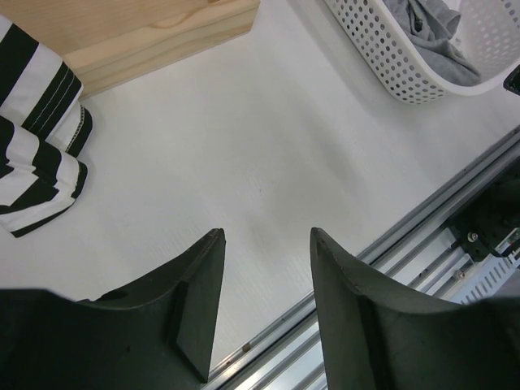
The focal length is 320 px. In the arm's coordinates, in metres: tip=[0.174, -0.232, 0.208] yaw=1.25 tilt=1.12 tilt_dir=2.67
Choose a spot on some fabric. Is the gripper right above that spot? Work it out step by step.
Fabric: pixel (426, 20)
Spot straight below the gripper: (212, 254)
Offset right in the picture ≈ 0.246 m
Offset up in the picture ≈ 0.286 m
Picture right, in the arm's axes = (cos(yaw), sin(yaw)) = (cos(1.25), sin(1.25)) = (0.315, 0.949)
Picture up, in the arm's axes = (-sin(yaw), cos(yaw)) = (-0.949, 0.315)
Move = offset right × picture right + offset up × picture up = 0.246 × (0.315, 0.949) + 0.286 × (-0.949, 0.315) = (-0.194, 0.324) m
Goal = tip + move = (0.174, -0.232) + (-0.194, 0.324) = (-0.020, 0.092) m
Length of the move = √((-0.194)² + 0.324²) = 0.378 m
Lined up (within 0.02 m)? 0.378 ≥ 0.02, so no
